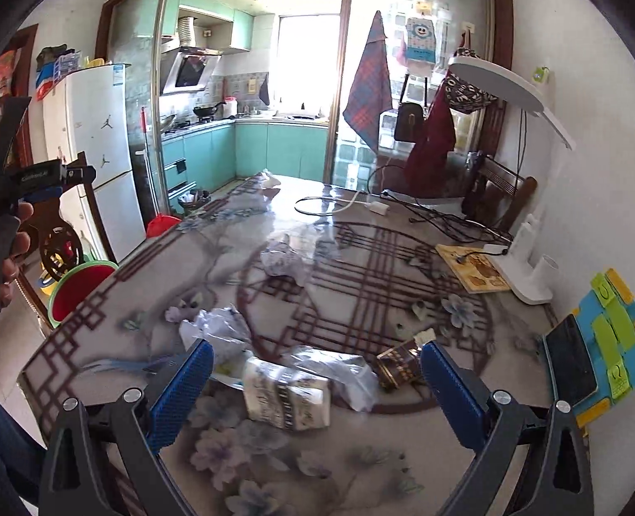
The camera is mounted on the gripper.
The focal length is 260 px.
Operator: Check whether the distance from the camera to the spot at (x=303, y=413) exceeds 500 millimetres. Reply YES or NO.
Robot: NO
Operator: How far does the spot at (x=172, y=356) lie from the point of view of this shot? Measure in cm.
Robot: That's 26.7 centimetres.
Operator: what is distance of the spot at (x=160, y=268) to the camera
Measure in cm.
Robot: The spot at (x=160, y=268) sits about 40.2 centimetres away.
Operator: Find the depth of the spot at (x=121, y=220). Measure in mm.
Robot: The spot at (x=121, y=220) sits about 1489 millimetres away.
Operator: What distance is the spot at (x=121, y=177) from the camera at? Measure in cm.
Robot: 138.0 centimetres, roughly.
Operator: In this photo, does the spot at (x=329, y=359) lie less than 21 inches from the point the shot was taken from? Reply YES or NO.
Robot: YES
